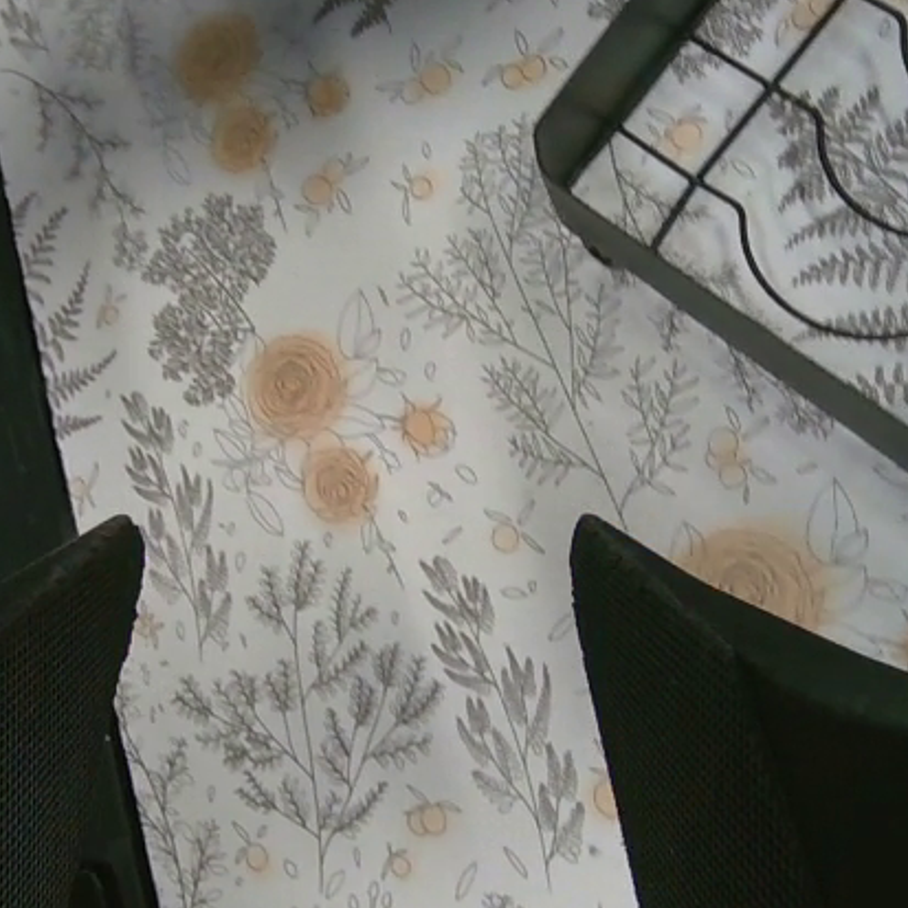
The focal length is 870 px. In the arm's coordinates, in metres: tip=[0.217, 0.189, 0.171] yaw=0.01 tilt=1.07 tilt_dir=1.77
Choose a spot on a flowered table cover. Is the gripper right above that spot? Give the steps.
Flowered table cover: pixel (339, 359)
Going straight down, the gripper lands at: (510, 550)
Gap right in the image ≈ -0.061 m
Gap up in the image ≈ 0.071 m
Image right, in the arm's axes = (cos(yaw), sin(yaw)) = (cos(0.01), sin(0.01)) = (1.000, 0.010)
Image up, in the arm's axes = (-sin(yaw), cos(yaw)) = (-0.010, 1.000)
Move = gap right × image right + gap up × image up = -0.061 × (1.000, 0.010) + 0.071 × (-0.010, 1.000) = (-0.062, 0.070) m
Target = tip + move = (0.217, 0.189) + (-0.062, 0.070) = (0.155, 0.259) m
Distance to move = √((-0.062)² + 0.070²) = 0.094 m
Lined up (within 0.02 m)? 0.094 ≥ 0.02, so no
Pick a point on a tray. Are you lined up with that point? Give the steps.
Tray: pixel (807, 135)
Going straight down, the gripper lands at: (510, 550)
Gap right in the image ≈ 0.101 m
Gap up in the image ≈ 0.132 m
Image right, in the arm's axes = (cos(yaw), sin(yaw)) = (cos(0.01), sin(0.01)) = (1.000, 0.010)
Image up, in the arm's axes = (-sin(yaw), cos(yaw)) = (-0.010, 1.000)
Move = gap right × image right + gap up × image up = 0.101 × (1.000, 0.010) + 0.132 × (-0.010, 1.000) = (0.100, 0.133) m
Target = tip + move = (0.217, 0.189) + (0.100, 0.133) = (0.317, 0.322) m
Distance to move = √(0.100² + 0.133²) = 0.166 m
Lined up (within 0.02 m)? 0.166 ≥ 0.02, so no
